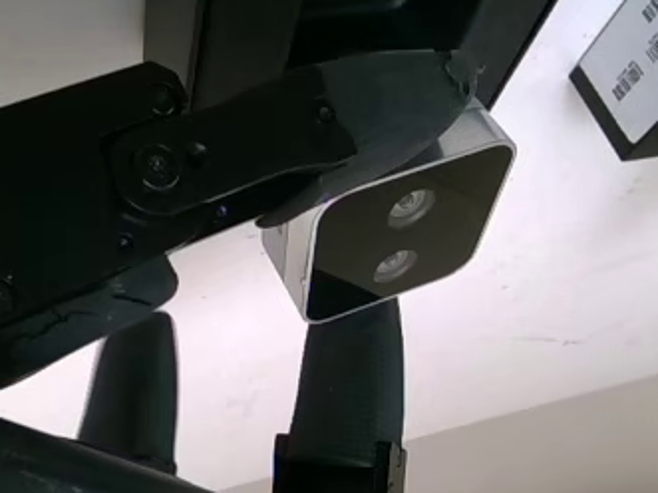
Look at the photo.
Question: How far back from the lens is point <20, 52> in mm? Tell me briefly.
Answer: 192 mm from the camera.

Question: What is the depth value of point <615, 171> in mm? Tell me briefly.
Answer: Around 380 mm.

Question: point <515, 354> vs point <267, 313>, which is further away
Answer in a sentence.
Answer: Point <515, 354> is further away.

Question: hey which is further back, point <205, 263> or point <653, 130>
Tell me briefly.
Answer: Farther: point <205, 263>

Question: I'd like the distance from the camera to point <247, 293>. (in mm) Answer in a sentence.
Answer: Point <247, 293> sits about 358 mm away.

